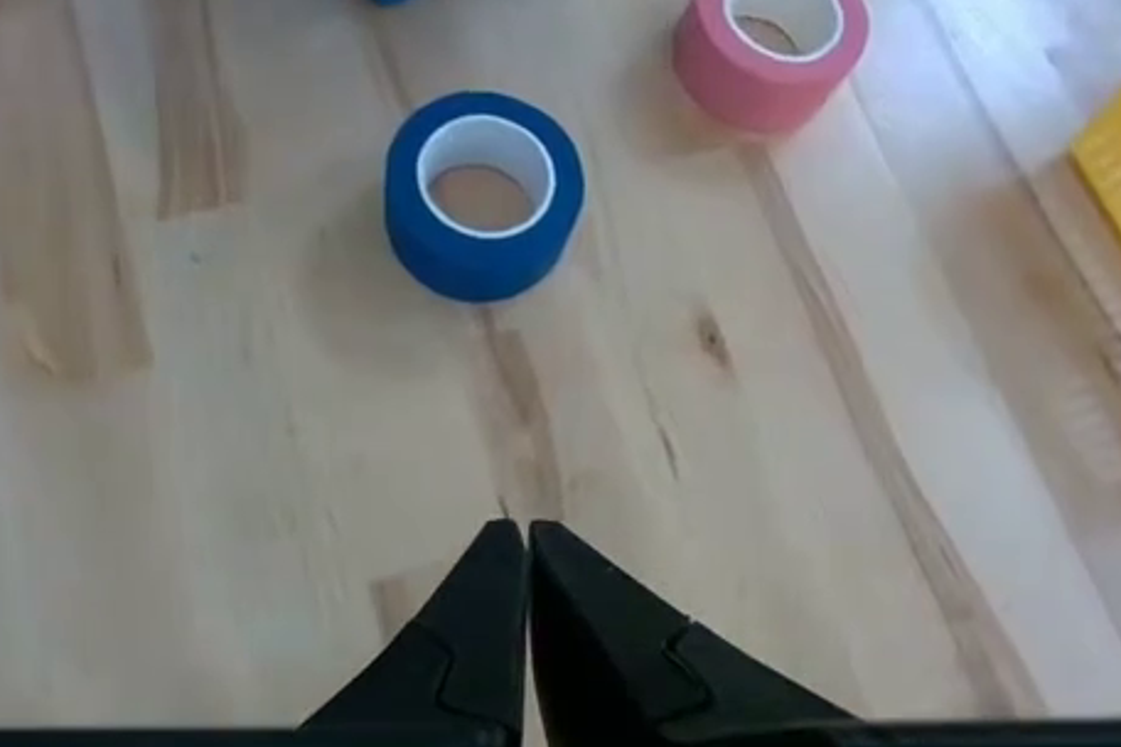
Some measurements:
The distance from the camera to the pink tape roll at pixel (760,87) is 26.7 cm.
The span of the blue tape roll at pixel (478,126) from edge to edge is 5.9 cm.
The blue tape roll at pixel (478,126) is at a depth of 24.8 cm.
